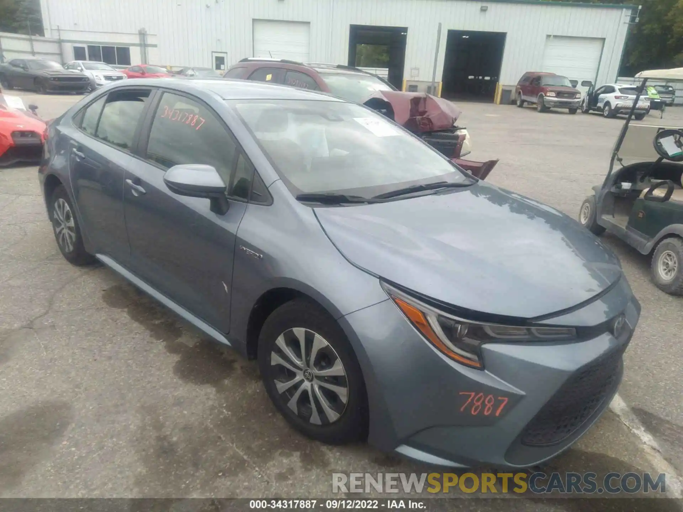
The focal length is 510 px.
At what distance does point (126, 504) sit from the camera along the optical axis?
6.87ft

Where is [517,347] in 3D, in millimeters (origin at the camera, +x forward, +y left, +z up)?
(1910, -664, -348)

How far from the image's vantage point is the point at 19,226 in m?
5.37

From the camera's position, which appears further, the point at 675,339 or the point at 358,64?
the point at 358,64

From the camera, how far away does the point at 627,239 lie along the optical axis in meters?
5.06

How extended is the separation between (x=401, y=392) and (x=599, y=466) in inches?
46.8

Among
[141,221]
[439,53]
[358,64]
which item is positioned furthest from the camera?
[358,64]

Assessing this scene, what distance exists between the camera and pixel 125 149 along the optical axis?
11.1ft

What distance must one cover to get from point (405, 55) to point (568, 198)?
2610cm

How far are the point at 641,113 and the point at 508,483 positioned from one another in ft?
81.1

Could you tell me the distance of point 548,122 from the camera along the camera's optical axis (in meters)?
20.8

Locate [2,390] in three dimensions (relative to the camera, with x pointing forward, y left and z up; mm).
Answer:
(2758, 1852, -735)

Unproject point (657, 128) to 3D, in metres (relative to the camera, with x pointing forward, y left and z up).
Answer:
(5.33, -3.33, 1.34)

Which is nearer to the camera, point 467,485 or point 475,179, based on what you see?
point 467,485

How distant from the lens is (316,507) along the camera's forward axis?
213 centimetres

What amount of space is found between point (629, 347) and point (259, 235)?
2749mm

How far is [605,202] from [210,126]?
177 inches

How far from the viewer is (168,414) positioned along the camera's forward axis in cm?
263

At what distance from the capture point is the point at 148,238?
122 inches

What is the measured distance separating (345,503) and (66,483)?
1.21 metres

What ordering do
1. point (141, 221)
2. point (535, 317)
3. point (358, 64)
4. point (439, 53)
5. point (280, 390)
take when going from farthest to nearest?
point (358, 64) > point (439, 53) > point (141, 221) > point (280, 390) > point (535, 317)

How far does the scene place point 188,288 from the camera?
2.91 metres
